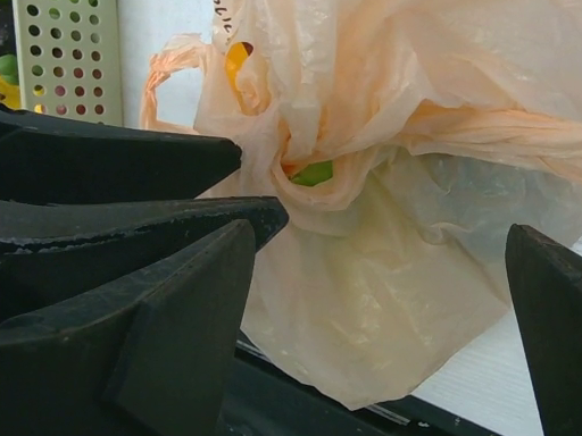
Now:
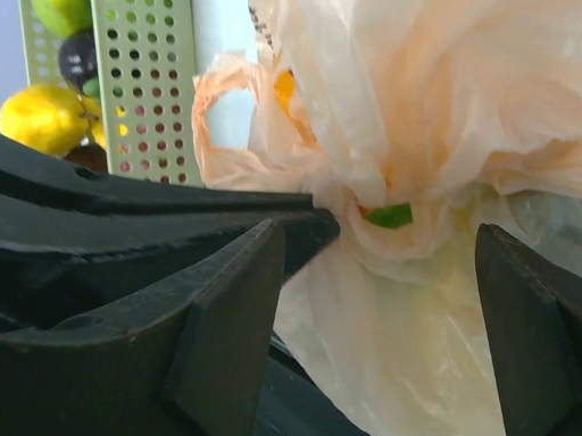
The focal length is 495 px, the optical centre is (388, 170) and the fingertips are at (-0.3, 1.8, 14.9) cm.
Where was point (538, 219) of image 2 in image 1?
[448, 174]
